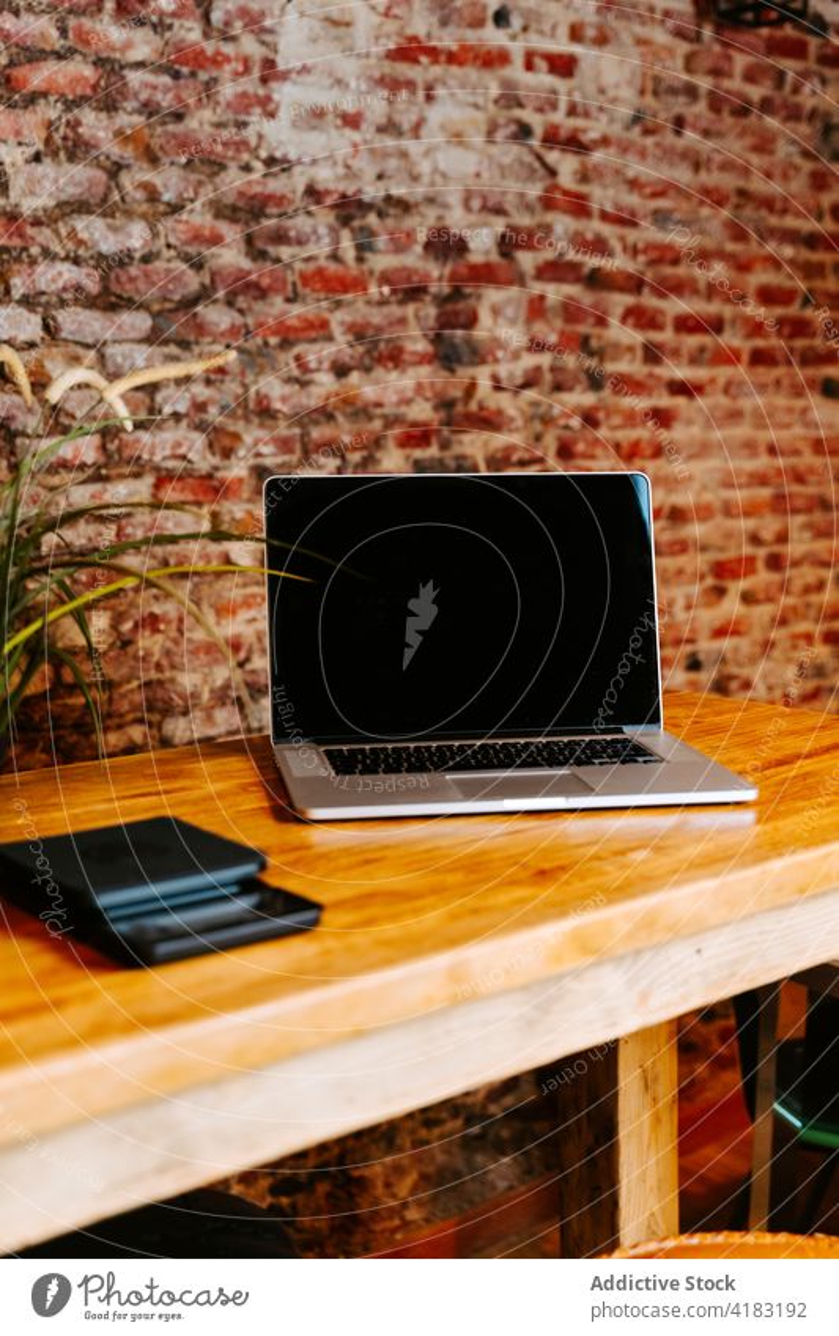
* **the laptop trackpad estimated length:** 10 cm
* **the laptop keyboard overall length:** 27 cm
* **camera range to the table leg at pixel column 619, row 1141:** 164 cm
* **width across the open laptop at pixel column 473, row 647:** 30 cm
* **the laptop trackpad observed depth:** 152 cm
